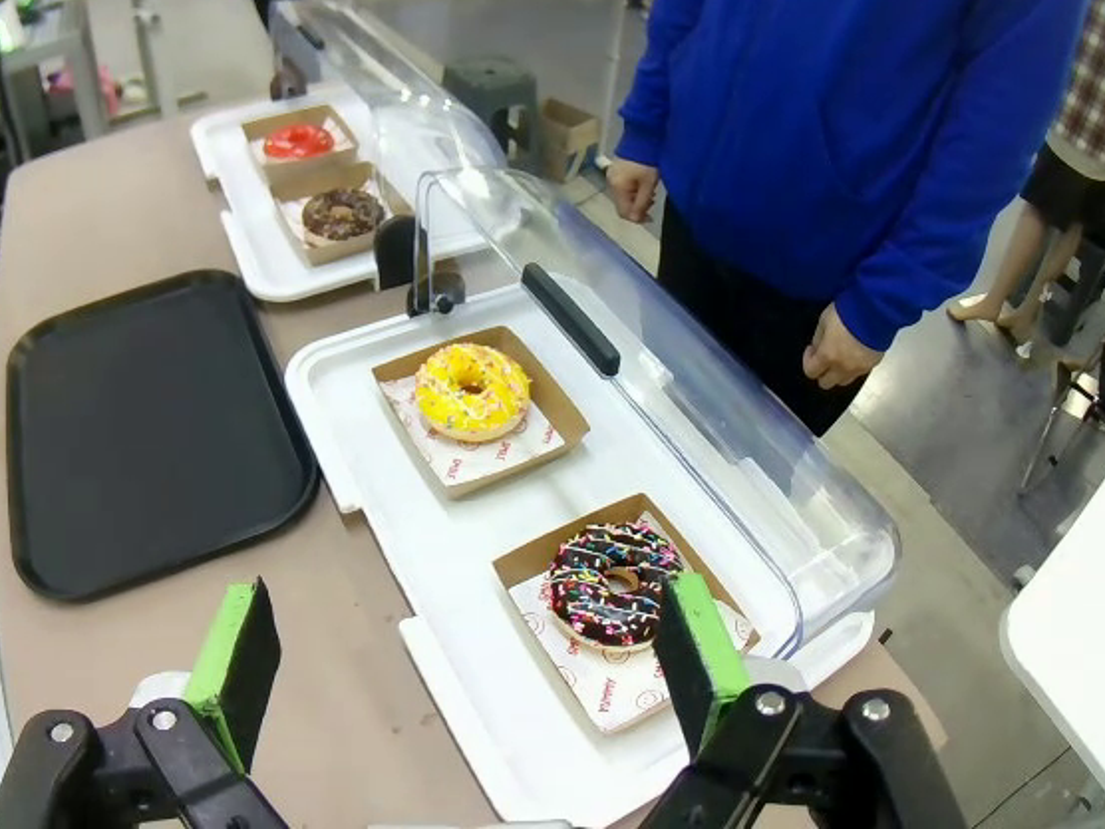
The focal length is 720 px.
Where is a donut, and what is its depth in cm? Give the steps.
Position in the image: (473, 390)
Edge pixels: (416, 391), (529, 391)
Apparent size = 529 - 416 = 113 px
Real size ≈ 9.2 cm
Depth = focal length · real size / apparent size = 720 · 9.2 / 113 = 58.6 cm
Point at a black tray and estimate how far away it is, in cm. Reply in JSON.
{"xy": [159, 452], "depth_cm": 55.7}
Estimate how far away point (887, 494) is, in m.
1.571
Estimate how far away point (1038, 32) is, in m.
0.411
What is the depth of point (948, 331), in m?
2.060
